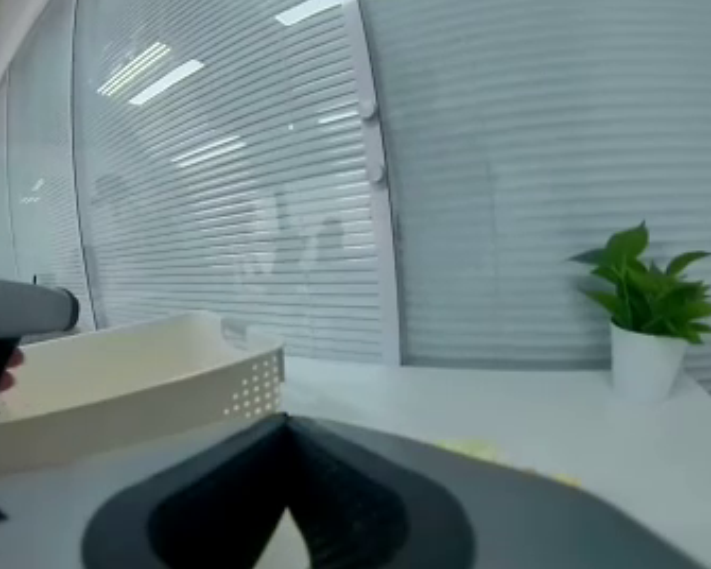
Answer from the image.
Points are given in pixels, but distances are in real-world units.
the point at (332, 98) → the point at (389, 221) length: 24 centimeters
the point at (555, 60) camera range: 39 centimeters
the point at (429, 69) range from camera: 46 centimeters
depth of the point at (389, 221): 52 centimeters
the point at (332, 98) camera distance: 51 centimeters
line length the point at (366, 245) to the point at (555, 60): 42 centimeters
